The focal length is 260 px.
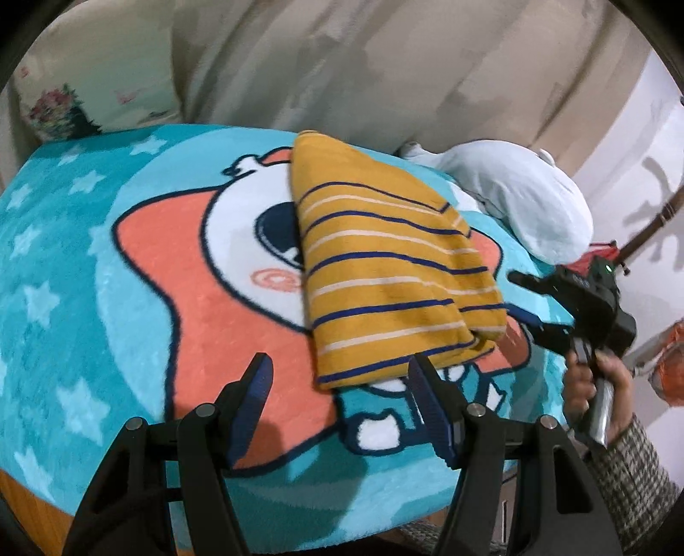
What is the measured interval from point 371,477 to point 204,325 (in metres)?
0.176

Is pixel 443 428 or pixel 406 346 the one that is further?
pixel 406 346

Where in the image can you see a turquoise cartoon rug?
[86, 265]

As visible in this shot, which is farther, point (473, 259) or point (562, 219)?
point (562, 219)

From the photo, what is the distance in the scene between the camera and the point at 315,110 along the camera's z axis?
1.211 ft

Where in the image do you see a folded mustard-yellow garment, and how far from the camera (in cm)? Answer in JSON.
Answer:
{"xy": [385, 274], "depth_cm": 19.5}

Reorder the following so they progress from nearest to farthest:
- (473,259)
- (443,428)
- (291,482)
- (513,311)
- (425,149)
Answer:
(443,428) → (291,482) → (473,259) → (513,311) → (425,149)

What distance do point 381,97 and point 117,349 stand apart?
1.580 ft

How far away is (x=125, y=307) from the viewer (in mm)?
162

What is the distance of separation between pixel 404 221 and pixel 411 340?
4.29 inches

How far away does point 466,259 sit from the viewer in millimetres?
237

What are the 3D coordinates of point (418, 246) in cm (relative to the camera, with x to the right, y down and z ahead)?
(6.8, -3.7, 22.5)

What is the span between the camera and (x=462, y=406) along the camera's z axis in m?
0.075

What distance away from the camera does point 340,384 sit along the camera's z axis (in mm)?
178

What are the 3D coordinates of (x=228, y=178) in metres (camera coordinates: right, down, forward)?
(-0.130, -0.128, 0.267)

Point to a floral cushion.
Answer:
[64, 111]

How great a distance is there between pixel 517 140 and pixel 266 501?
2.358ft

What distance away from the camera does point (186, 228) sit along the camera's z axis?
218 mm

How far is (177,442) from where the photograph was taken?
60 millimetres

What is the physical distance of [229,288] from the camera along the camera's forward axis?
206mm
